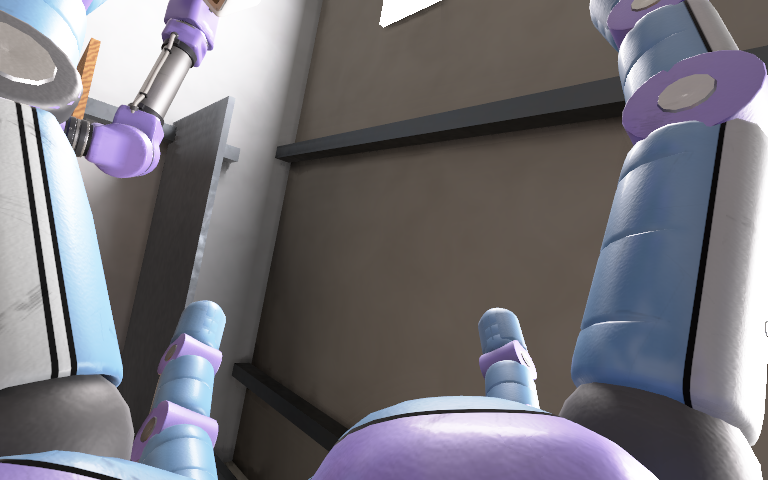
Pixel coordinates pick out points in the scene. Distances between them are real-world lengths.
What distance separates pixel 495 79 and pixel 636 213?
7.403 ft

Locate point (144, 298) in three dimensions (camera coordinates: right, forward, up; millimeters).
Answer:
(-1525, 2625, -373)

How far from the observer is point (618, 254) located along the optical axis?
0.065 meters

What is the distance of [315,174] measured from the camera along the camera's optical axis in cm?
320.6

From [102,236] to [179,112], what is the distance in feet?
3.242

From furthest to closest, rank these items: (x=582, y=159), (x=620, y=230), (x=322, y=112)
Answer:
1. (x=322, y=112)
2. (x=582, y=159)
3. (x=620, y=230)

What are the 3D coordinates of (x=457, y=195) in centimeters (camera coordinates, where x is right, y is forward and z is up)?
(38.3, 214.9, 23.2)

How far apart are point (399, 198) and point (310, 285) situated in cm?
99.8

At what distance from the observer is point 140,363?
8.016ft

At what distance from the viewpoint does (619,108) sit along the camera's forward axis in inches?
60.79

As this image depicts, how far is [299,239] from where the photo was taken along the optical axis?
320.8cm

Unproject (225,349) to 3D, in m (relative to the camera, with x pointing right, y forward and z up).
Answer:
(-1.253, 3.258, -0.865)

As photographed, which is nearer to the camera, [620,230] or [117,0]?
[620,230]

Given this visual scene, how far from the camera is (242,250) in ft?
10.813

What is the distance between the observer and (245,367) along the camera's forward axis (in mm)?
3247

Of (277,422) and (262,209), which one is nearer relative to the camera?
(277,422)

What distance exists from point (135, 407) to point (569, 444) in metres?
2.900

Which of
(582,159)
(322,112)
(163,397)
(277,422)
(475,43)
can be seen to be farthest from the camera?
(322,112)

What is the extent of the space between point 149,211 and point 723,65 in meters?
3.232

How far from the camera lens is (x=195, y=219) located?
2.187 m

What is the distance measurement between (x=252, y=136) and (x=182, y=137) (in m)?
0.707

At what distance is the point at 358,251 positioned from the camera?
2658 millimetres

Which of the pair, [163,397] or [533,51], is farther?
[533,51]
